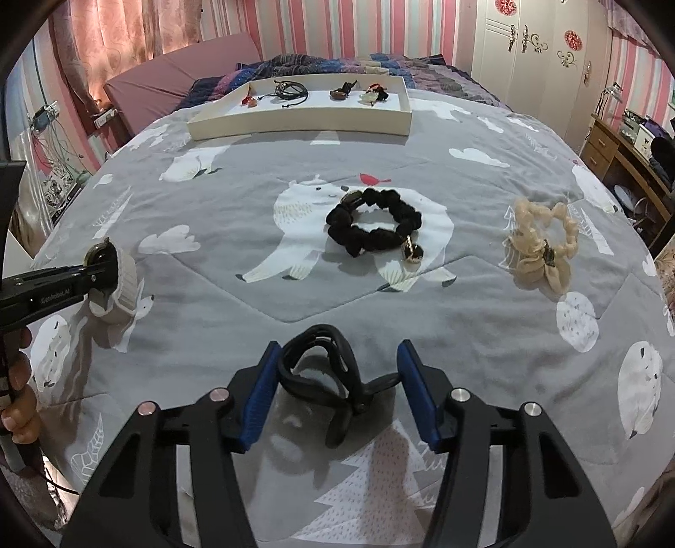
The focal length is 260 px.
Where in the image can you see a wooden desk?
(611,143)

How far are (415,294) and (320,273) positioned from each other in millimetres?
64

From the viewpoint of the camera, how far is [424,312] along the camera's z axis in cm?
15.3

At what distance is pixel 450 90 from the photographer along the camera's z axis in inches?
42.24

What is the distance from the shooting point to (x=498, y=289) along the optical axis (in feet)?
0.52

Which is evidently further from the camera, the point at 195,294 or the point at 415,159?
the point at 415,159

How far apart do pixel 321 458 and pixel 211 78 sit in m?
2.10

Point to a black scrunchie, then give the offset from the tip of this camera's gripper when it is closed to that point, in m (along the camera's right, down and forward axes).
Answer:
(373, 229), offset (0.023, -0.069, 0.047)

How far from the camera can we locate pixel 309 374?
0.441ft

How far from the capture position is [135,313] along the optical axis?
0.514 feet

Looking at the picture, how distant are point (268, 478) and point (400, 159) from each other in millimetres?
293

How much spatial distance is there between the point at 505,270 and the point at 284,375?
17.0 centimetres

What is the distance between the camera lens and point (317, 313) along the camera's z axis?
0.16 metres

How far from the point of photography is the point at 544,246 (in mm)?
152

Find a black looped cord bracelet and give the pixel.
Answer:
(320, 362)

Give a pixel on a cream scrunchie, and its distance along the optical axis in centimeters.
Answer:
(541, 249), 15.4 centimeters

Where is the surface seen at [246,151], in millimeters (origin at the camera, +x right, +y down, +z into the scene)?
(-114, -156, 281)

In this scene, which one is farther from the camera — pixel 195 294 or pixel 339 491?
pixel 195 294

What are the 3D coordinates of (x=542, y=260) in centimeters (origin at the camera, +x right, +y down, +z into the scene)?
(15.7, -1.3, 15.4)

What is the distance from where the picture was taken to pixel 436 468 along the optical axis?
0.10 metres

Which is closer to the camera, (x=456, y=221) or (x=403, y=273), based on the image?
(x=403, y=273)
